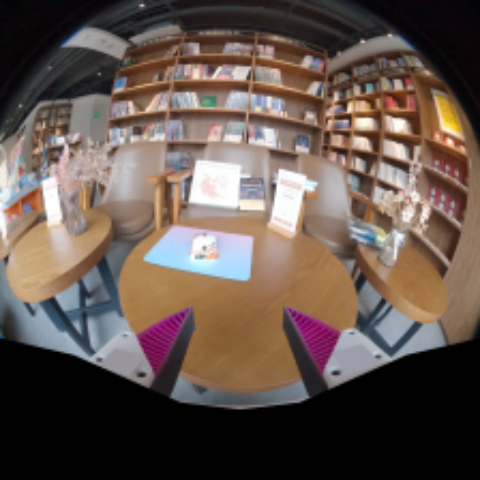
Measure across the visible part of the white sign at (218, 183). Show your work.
Actual size ≈ 27.4 cm
Edges: (193, 181), (238, 186)
Size in pixels = √((238 - 193)² + (186 - 181)²) = 45 px
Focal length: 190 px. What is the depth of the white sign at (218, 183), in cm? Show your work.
Depth = focal length × actual size / size in pixels = 190 × 27.4 / 45 = 115.7 cm
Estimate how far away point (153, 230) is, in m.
0.95
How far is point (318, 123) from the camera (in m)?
1.74
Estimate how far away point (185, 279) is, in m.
0.39
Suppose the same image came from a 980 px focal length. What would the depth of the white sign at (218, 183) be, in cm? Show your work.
Depth = focal length × actual size / size in pixels = 980 × 27.4 / 45 = 596.7 cm
